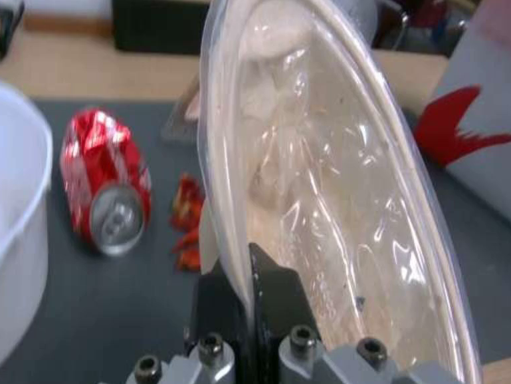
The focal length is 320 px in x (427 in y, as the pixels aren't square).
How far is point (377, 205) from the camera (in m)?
0.187
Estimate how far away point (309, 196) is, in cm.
19.4
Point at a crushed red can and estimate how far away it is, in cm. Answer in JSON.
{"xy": [105, 170], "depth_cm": 33.3}
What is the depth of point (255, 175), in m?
0.185
